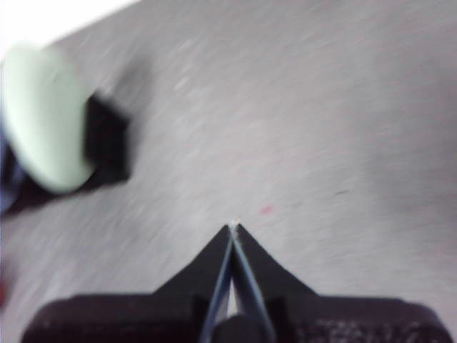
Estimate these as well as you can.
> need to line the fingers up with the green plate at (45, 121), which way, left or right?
It's left for the green plate at (45, 121).
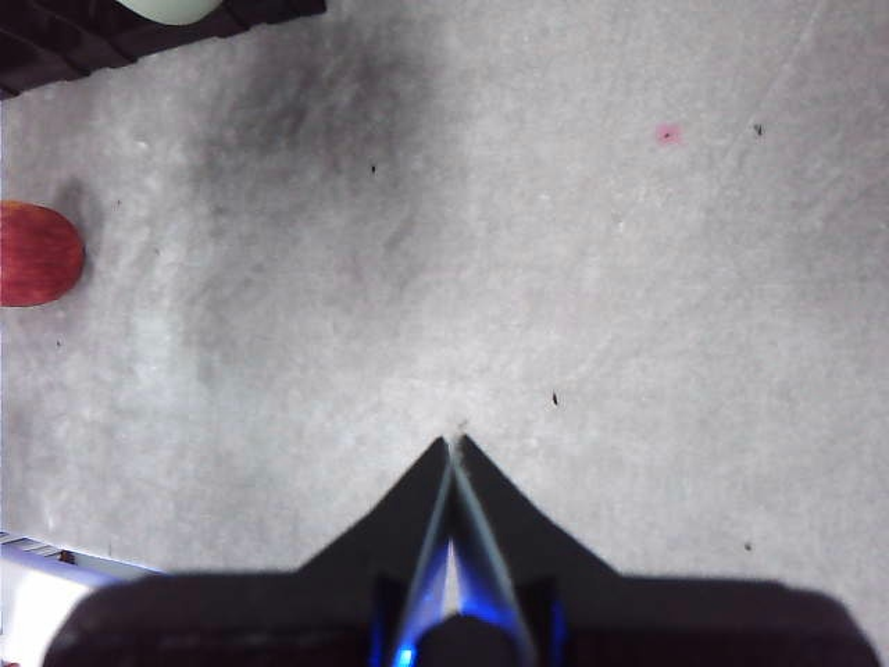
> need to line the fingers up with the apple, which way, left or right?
It's left for the apple.
